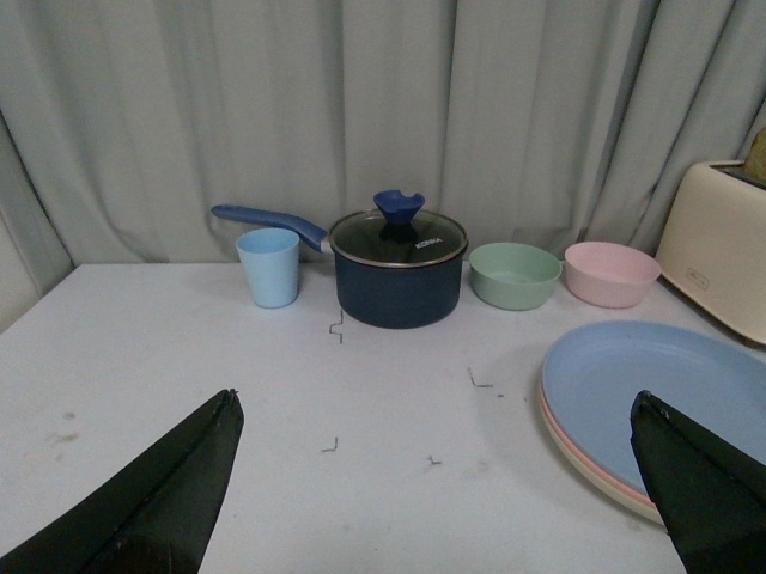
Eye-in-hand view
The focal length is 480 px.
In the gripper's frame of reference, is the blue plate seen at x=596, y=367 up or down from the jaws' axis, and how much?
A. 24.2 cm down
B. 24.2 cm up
A
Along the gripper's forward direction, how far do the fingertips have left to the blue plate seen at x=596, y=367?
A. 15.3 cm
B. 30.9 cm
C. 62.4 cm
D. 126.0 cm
B
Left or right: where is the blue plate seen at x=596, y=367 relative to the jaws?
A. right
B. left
A
